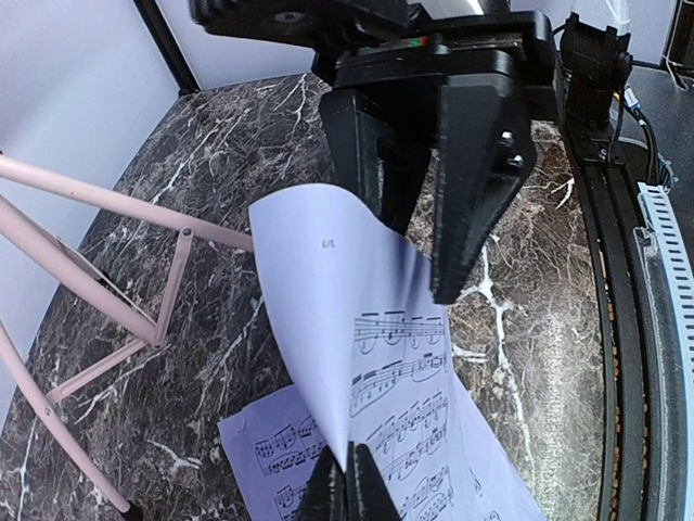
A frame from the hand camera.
How far from the spot at (572, 446) is the top page @ (347, 293)? A rough figure will do. Reply in plain English. Looks like 10 in.
What's the range from the camera to the top page @ (347, 293)? A rough figure will do. Reply in plain English. The depth is 4 in.
Of the spot at (477, 144) and the spot at (572, 446), is the latter farther from the camera? yes
What is the distance between the camera and the spot at (221, 322)? A rough figure will do. Reply in plain English. It's about 15 in away.
Measure how far the spot at (195, 308) and the spot at (268, 164) are from each other. A rough figure will do. Reply in plain English. I get 9 in.
Is distance camera to the spot at (288, 419) smaller than 6 in? no
